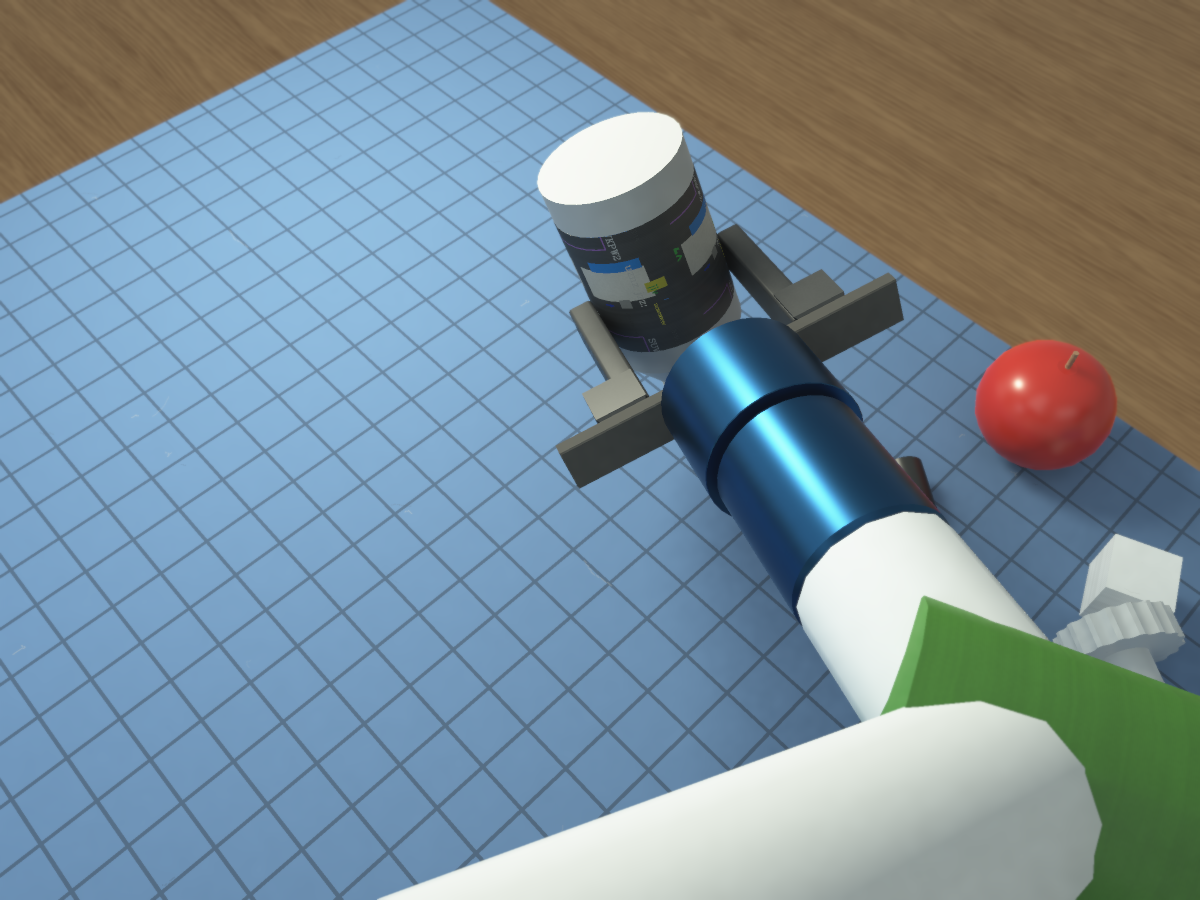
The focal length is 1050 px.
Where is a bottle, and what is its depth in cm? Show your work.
Position in the image: (640, 236)
Edges: (579, 276), (710, 217)
Apparent size = sqrt((710 - 579)^2 + (276 - 217)^2) = 144 px
Real size: about 5.5 cm
Depth = focal length * real size / apparent size = 1050 * 5.5 / 144 = 40.1 cm
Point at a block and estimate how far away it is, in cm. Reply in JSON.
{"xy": [1130, 576], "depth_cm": 44.8}
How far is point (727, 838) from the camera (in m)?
0.159
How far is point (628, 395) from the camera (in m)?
0.378
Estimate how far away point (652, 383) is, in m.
0.538
